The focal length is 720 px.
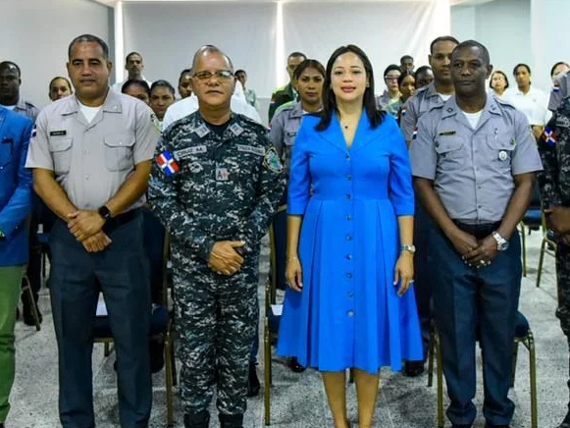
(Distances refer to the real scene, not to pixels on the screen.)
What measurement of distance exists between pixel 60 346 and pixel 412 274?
1.50 meters

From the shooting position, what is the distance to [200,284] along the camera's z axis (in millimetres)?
2796

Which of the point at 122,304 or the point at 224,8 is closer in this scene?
the point at 122,304

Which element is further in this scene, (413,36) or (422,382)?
(413,36)

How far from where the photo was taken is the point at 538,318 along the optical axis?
16.4 feet

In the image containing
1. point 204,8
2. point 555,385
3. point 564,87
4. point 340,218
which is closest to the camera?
point 340,218

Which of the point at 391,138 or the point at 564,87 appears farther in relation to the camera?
the point at 564,87

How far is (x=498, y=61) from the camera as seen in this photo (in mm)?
13776

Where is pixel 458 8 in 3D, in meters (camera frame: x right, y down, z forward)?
(3.20, -3.79, 13.25)

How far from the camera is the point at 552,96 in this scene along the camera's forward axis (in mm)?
6197

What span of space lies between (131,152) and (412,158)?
119 centimetres

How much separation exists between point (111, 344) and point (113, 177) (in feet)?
5.59

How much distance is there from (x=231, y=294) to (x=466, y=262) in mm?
974

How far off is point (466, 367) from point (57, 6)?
8365 millimetres

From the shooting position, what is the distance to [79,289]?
9.83ft

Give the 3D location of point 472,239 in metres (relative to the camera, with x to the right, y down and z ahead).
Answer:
(0.76, 0.10, 2.92)

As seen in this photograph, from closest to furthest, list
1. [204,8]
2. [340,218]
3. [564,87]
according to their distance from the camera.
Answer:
[340,218] < [564,87] < [204,8]

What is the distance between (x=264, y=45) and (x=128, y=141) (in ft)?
34.8

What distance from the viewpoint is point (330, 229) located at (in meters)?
2.77

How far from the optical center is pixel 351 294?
2.80 meters

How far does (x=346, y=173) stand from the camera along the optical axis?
2764 mm

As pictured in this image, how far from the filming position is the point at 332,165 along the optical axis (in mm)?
2763

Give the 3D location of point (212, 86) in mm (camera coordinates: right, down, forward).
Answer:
(-277, -484, 2724)
